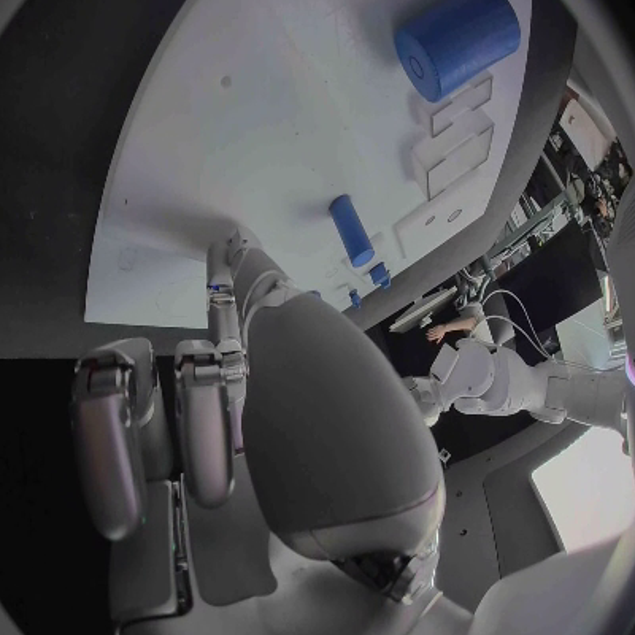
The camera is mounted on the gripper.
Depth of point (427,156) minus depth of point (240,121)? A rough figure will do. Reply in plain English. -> The range offset of point (427,156) beyond point (240,121) is 0.06 meters.
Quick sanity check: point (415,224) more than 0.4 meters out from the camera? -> no
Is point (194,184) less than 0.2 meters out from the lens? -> yes
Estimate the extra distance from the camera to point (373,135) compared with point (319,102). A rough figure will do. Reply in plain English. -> With point (319,102) set to zero depth, point (373,135) sits at 0.03 meters.
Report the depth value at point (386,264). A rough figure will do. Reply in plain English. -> In this image, the depth of point (386,264) is roughly 0.29 meters.
